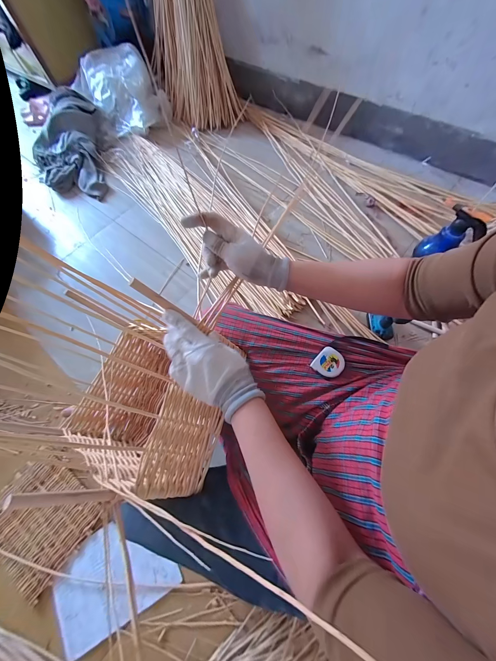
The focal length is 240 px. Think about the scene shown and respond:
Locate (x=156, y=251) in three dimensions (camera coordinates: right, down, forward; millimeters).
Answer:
(-406, -354, 1085)

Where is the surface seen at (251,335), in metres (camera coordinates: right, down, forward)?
(0.008, 0.011, 0.497)

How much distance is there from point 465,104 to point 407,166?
0.275 meters

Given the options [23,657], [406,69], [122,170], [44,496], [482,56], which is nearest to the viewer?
[44,496]

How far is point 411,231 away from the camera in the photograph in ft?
3.356

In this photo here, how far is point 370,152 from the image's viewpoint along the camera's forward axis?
4.029ft

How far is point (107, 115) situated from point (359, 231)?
1.486 m

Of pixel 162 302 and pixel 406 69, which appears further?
pixel 406 69

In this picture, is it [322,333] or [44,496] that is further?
[322,333]

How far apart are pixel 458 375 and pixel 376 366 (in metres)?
0.245

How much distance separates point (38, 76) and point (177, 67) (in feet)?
2.988

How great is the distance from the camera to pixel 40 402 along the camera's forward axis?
84.3 centimetres

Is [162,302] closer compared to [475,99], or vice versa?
[162,302]

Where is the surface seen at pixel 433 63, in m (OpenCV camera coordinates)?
(0.717, -1.032, 0.939)

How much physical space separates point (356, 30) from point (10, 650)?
223.4cm

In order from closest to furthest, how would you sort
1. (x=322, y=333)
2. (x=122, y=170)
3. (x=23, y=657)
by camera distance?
(x=322, y=333) → (x=23, y=657) → (x=122, y=170)

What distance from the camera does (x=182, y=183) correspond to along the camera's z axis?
1164mm

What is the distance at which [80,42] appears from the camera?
1.325 m

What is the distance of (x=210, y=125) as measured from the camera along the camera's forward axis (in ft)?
4.412

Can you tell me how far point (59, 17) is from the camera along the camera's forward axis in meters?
1.236

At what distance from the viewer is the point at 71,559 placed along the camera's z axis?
65.6cm

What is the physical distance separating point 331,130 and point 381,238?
2.371ft

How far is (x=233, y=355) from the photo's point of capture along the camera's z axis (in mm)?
366
